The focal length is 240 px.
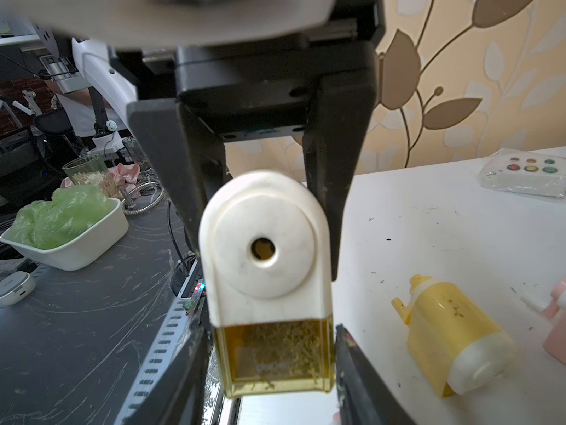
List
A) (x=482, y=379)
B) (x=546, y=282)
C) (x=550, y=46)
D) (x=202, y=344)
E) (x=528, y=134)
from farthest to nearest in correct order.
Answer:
(x=528, y=134), (x=550, y=46), (x=546, y=282), (x=482, y=379), (x=202, y=344)

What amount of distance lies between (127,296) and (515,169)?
67.3cm

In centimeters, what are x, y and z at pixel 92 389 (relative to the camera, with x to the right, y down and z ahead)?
(-23.2, 20.1, 28.0)

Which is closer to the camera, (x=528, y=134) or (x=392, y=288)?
(x=392, y=288)

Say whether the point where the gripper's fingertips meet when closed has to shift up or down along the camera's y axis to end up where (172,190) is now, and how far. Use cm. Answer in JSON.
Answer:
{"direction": "up", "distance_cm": 5.8}

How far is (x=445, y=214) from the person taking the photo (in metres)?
0.41

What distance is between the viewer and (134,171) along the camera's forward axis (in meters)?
0.72

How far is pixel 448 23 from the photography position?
0.46m

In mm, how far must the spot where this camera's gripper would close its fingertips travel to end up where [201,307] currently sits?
273

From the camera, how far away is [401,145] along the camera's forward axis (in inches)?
22.86

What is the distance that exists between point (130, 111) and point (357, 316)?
0.992ft

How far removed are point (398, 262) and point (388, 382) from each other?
0.505ft

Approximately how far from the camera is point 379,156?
596 millimetres

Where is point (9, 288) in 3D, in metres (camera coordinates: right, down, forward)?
(-0.509, 0.131, 0.417)

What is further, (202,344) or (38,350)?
(38,350)

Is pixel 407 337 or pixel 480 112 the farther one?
pixel 480 112

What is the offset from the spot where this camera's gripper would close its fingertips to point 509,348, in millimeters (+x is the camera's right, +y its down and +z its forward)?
(162, 40, 80)

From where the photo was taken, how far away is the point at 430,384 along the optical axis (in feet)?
0.78

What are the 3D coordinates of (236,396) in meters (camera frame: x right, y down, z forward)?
(-0.020, 0.073, 0.101)

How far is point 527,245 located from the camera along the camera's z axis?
1.102 feet

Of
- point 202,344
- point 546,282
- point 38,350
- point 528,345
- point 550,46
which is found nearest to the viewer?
point 202,344

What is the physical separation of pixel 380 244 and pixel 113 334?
16.51 inches

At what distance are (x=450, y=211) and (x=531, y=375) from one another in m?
0.24

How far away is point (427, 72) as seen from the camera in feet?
1.64

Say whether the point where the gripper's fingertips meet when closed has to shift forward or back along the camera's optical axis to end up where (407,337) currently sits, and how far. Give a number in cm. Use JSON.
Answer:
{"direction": "forward", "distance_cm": 17.6}

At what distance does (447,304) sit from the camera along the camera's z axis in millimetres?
207

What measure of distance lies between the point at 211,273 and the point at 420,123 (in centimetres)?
60.6
